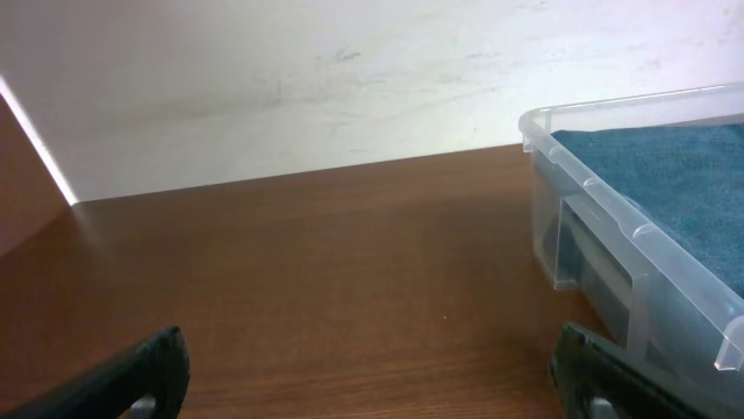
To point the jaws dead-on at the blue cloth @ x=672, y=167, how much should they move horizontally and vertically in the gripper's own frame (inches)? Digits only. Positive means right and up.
9.1, -1.0

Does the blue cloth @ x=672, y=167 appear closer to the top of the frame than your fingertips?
yes

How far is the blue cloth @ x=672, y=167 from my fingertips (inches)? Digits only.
12.1

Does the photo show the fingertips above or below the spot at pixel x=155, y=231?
below

